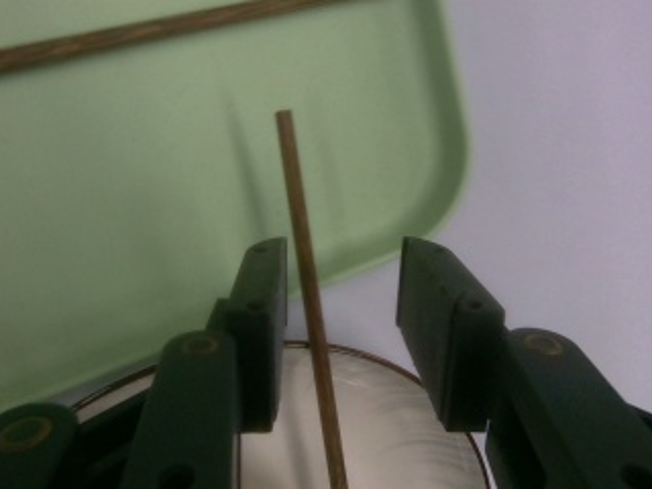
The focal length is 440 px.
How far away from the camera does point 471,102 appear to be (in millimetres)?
171

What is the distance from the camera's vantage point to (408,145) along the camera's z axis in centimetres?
16.1

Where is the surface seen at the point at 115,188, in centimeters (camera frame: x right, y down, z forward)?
(-6.5, -1.7, 13.3)

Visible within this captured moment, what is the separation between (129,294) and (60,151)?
0.05 meters

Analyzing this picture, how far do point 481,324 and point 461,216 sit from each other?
0.11m

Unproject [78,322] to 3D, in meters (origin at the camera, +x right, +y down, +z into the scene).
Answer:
(-0.078, 0.025, 0.135)

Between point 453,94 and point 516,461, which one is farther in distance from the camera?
point 453,94

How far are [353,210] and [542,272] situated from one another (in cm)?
9.7

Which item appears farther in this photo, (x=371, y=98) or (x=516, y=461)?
(x=371, y=98)

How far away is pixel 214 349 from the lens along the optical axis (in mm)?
66

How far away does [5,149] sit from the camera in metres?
0.12

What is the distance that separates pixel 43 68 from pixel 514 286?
0.622 feet

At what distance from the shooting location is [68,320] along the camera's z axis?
0.440ft

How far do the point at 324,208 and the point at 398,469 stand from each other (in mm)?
101

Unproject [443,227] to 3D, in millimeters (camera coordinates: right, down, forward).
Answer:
(44, -7, 171)

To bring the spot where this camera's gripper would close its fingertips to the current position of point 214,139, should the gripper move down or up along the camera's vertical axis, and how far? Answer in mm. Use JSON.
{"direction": "up", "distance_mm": 40}

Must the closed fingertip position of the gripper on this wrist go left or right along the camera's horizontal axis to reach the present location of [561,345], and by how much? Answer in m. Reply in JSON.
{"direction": "right", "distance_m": 0.034}

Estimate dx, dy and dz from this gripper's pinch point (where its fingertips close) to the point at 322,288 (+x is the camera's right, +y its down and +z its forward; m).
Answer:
(-0.004, 0.010, 0.051)

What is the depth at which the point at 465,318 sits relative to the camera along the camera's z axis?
0.07 meters

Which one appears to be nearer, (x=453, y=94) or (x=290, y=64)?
(x=290, y=64)

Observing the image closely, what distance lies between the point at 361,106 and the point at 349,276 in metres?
0.06

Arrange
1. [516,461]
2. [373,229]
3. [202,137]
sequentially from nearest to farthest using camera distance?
[516,461] < [202,137] < [373,229]

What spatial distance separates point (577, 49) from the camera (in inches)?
7.19

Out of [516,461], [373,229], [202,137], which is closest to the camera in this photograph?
[516,461]

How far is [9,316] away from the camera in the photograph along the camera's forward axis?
0.13 m

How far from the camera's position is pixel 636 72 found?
0.20m

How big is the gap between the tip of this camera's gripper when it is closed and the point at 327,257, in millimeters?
45
